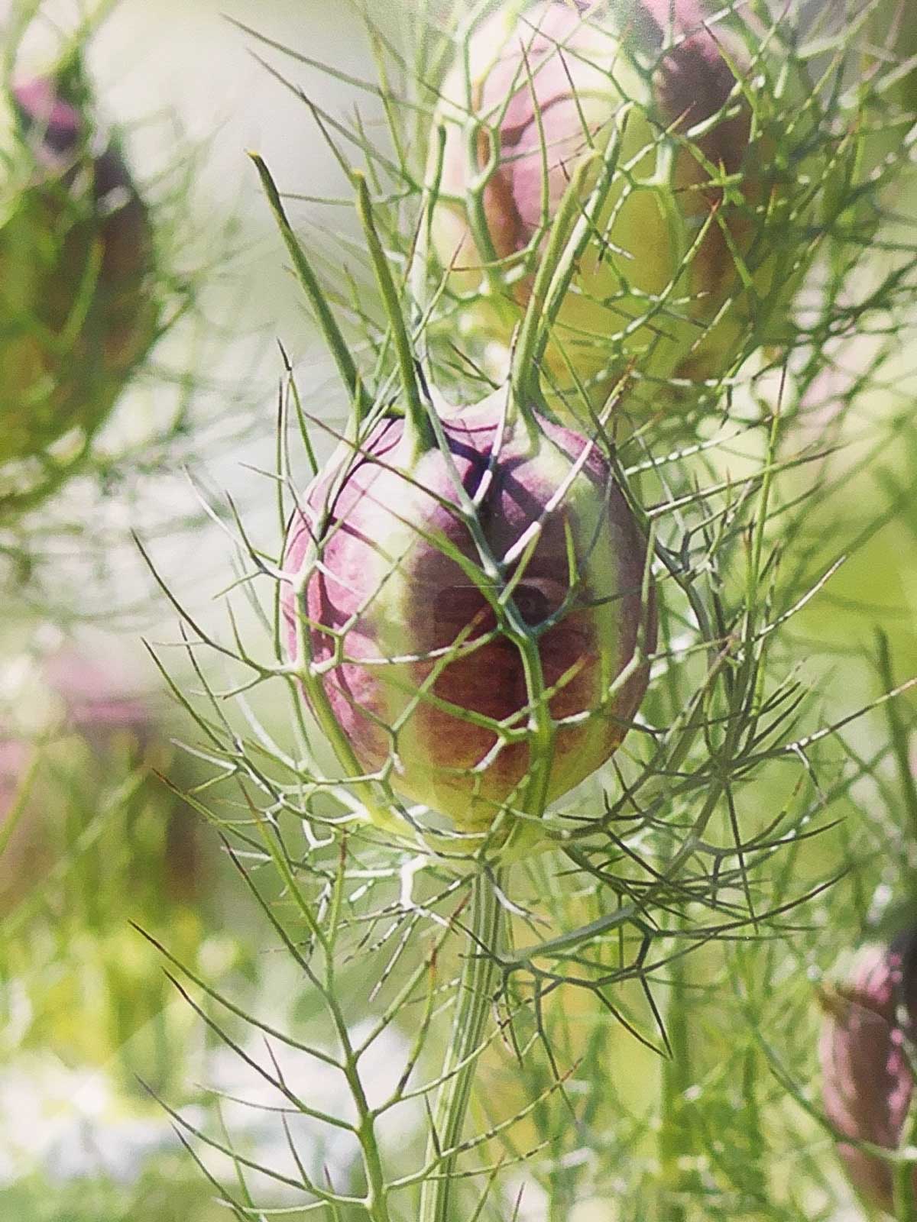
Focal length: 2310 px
| the purple striped seed pod located at (455, 605) measured width | 24 mm |
| the purple striped seed pod located at (455, 605) depth estimate | 153 mm |
